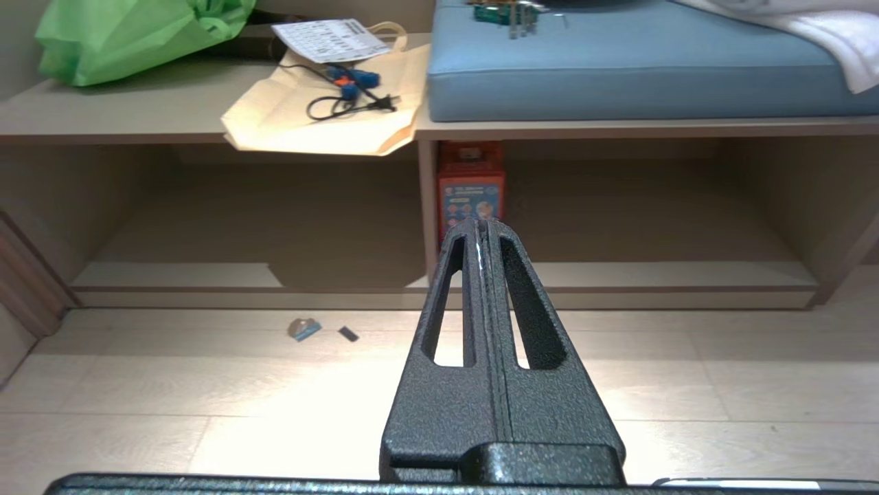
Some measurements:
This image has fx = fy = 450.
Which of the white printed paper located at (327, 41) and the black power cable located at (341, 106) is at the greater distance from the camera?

Looks like the white printed paper.

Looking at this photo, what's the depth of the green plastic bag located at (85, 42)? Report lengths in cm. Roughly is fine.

82 cm from the camera.

